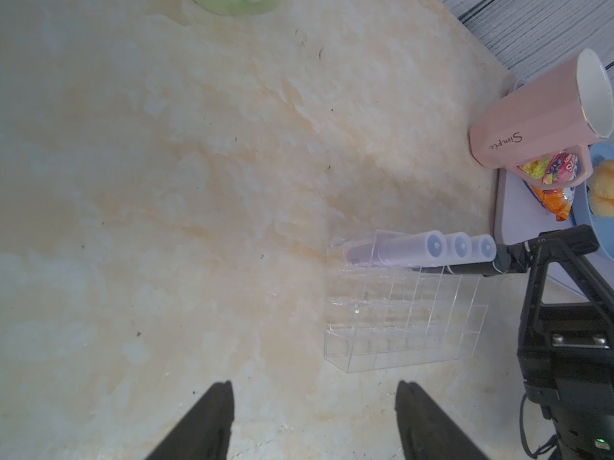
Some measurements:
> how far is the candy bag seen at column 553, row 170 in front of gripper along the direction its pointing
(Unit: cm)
27 centimetres
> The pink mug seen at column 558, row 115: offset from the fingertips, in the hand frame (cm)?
24 centimetres right, 8 centimetres up, 21 centimetres forward
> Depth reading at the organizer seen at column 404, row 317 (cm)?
26 centimetres
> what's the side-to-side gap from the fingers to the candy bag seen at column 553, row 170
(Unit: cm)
31 centimetres right
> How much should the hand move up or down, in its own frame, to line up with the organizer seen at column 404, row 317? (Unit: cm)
9 centimetres down
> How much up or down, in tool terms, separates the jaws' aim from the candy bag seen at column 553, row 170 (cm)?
2 centimetres up
